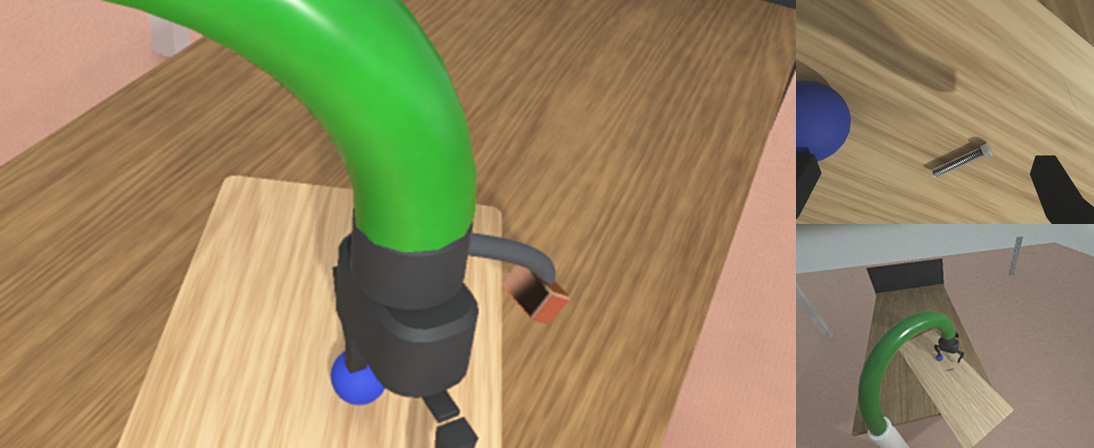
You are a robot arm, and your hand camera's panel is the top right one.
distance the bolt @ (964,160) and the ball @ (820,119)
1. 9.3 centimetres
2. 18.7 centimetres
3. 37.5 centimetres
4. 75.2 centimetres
1. 9.3 centimetres
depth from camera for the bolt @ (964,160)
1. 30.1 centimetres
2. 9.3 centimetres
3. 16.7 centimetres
3. 16.7 centimetres
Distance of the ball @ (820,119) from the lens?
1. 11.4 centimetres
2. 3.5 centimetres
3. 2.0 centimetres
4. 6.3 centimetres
1. 11.4 centimetres
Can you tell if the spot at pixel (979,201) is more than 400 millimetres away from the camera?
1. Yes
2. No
2. No
